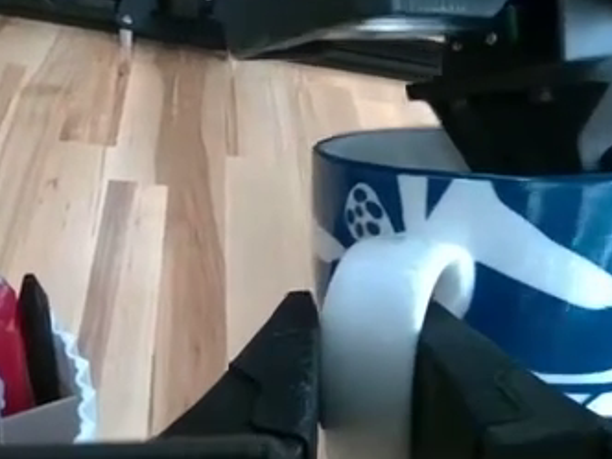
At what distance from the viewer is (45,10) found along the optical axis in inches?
22.64

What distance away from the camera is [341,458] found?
0.095m

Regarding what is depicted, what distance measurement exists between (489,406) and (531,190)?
0.174 feet

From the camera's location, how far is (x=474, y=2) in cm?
10.5

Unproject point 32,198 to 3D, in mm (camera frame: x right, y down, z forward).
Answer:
(-193, -22, 417)

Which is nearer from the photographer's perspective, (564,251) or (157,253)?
(564,251)

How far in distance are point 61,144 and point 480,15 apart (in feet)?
1.377

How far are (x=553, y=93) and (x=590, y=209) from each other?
3.4 cm

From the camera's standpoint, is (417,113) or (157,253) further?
(417,113)

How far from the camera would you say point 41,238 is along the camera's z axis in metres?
0.395

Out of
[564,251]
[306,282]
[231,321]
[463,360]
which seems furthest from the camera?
[306,282]

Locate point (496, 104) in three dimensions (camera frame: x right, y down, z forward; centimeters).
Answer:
(4.5, -3.0, 14.1)

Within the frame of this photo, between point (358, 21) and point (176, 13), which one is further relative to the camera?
point (176, 13)

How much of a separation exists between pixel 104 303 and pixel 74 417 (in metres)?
0.181

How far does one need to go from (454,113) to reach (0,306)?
15.5cm

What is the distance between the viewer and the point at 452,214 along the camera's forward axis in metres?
0.112

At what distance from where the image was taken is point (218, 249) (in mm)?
427

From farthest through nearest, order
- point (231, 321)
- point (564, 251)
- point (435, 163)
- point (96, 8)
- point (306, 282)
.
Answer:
point (96, 8), point (306, 282), point (231, 321), point (435, 163), point (564, 251)

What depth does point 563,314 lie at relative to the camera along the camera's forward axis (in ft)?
0.380

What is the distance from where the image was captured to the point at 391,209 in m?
0.116

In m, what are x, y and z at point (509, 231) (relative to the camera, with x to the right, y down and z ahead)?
(0.037, 0.000, 0.111)

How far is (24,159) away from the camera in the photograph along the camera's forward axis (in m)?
0.443

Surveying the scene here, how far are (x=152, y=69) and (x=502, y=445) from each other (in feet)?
1.840
